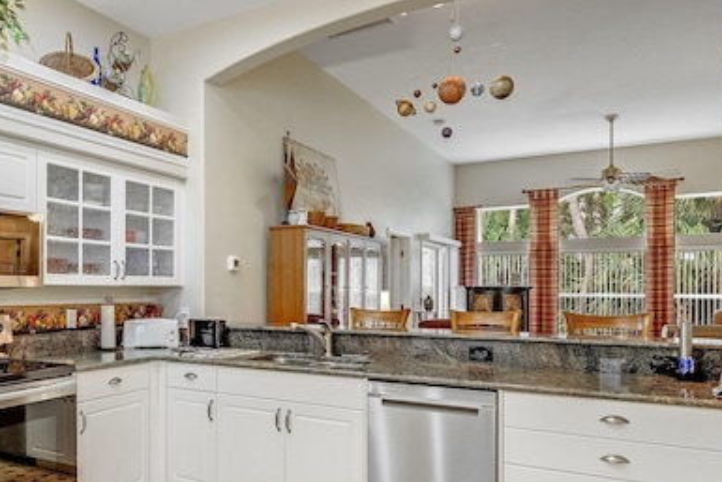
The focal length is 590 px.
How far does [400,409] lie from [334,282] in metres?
2.39

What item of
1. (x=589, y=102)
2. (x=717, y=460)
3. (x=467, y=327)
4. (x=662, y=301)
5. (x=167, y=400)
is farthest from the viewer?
(x=662, y=301)

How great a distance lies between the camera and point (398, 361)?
137 inches

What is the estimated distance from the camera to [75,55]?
3.52m

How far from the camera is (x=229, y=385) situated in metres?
3.22

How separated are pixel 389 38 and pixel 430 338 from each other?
271 centimetres

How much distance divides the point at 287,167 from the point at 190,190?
113 centimetres

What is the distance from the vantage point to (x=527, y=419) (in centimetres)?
264

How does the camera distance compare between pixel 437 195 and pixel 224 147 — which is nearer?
pixel 224 147

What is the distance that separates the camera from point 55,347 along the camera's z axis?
339 cm

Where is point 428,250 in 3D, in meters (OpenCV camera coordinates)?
(0.93, 0.15, 8.86)

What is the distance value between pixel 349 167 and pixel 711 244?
547cm

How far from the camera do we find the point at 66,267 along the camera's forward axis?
3.32 meters

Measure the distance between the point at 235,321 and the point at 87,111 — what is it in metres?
1.89

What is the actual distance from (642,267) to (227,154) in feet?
22.7

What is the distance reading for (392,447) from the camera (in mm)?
2839

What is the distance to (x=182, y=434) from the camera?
3.32 meters

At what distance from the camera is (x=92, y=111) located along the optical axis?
3488 mm

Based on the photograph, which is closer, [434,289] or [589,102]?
[589,102]

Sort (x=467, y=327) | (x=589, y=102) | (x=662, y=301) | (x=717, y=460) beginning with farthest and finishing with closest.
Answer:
(x=662, y=301) > (x=589, y=102) > (x=467, y=327) > (x=717, y=460)

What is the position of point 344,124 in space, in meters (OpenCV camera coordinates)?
(-0.21, -1.22, 6.38)

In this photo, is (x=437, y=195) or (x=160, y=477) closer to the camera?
(x=160, y=477)

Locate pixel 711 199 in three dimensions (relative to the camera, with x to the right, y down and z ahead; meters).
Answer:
(4.74, -0.53, 9.10)
